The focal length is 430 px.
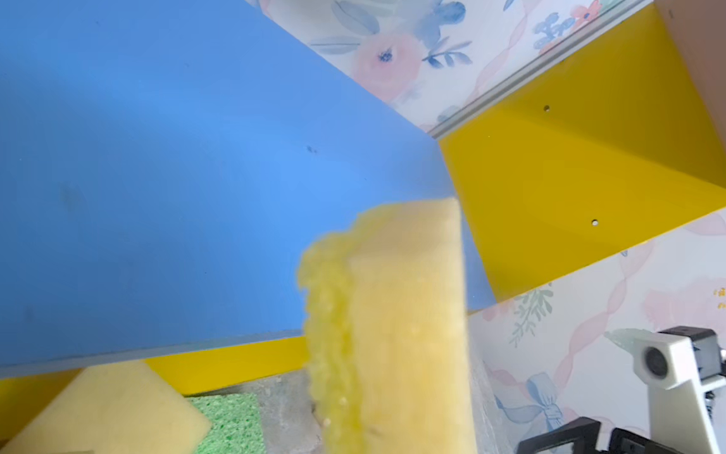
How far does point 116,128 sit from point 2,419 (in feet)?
0.489

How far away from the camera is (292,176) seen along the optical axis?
254 millimetres

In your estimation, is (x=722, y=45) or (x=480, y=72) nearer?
(x=722, y=45)

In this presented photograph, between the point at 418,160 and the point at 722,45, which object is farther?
the point at 418,160

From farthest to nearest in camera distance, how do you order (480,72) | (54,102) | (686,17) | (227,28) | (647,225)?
(480,72)
(647,225)
(686,17)
(227,28)
(54,102)

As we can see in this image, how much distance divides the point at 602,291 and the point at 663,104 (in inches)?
16.03

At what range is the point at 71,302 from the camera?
0.430ft

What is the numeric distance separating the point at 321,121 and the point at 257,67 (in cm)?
5.3

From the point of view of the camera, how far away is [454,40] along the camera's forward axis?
2.424 ft

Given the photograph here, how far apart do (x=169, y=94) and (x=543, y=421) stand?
0.784m

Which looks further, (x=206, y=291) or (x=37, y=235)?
(x=206, y=291)

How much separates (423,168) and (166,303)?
0.330 m

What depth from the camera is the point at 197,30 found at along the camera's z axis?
0.789 feet

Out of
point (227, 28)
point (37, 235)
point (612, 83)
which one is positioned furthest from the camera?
point (612, 83)

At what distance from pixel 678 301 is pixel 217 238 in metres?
0.747

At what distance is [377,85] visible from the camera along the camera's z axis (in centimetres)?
77.5

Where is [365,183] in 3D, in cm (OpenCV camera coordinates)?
(0.4, -2.7, 32.3)

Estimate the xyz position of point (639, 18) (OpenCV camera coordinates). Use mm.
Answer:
(275, -190, 419)

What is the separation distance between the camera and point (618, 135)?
1.369ft

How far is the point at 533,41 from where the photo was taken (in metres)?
0.790

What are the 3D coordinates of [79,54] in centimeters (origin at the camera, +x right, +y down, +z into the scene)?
(-10.1, -5.7, 17.7)

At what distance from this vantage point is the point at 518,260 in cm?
46.2

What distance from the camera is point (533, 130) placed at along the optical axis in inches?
18.30
